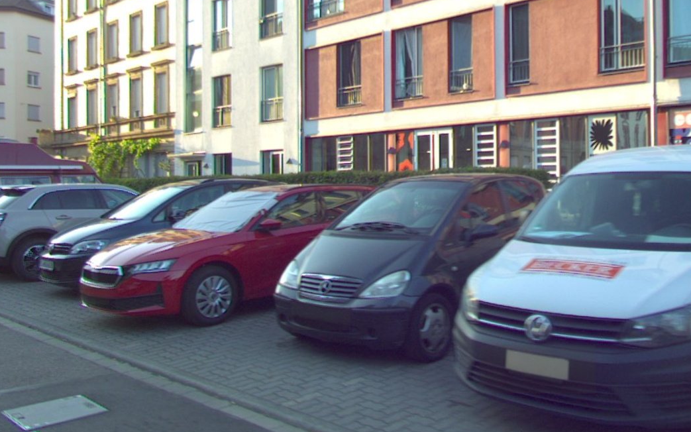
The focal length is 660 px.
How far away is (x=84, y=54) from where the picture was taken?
4282cm

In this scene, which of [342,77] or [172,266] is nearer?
[172,266]

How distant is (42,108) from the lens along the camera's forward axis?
61174mm

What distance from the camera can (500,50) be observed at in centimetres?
1953

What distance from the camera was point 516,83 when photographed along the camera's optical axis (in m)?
19.3

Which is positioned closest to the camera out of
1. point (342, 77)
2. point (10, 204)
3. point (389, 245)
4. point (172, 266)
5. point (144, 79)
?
point (389, 245)

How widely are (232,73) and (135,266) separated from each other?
24.1m

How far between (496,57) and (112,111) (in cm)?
2792

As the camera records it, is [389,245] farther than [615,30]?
No

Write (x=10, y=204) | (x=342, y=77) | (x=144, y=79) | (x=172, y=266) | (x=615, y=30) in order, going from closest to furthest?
(x=172, y=266), (x=10, y=204), (x=615, y=30), (x=342, y=77), (x=144, y=79)

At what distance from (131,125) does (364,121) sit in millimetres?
18954

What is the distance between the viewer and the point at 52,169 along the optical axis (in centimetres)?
1642

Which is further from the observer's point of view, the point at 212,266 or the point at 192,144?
the point at 192,144

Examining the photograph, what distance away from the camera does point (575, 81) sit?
17.7 meters

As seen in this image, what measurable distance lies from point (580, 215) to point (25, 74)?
62.4 m

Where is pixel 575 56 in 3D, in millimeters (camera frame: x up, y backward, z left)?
(4325, -17634, -6426)

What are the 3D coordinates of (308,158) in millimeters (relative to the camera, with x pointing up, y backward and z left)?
(2255, -26788, 1414)

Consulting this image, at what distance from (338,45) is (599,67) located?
10998 millimetres

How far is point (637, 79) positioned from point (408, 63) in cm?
944

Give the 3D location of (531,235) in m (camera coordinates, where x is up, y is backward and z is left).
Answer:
(-0.14, -4.70, -1.36)

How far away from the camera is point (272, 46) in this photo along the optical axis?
91.9 ft

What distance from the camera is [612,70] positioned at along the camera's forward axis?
16.9 metres

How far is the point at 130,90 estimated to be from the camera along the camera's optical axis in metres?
38.4
